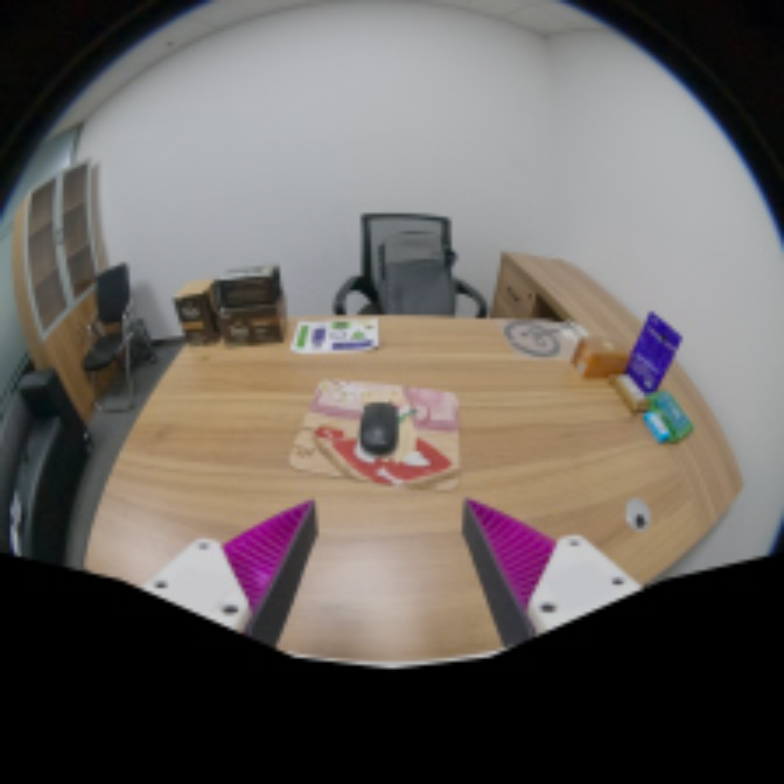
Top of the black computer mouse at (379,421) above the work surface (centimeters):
2.7
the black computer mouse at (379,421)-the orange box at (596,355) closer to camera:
black computer mouse
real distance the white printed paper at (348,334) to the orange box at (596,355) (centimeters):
58.9
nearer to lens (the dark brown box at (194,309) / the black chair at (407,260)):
dark brown box
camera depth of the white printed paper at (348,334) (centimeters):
70.7
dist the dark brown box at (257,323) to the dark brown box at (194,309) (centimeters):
17.2
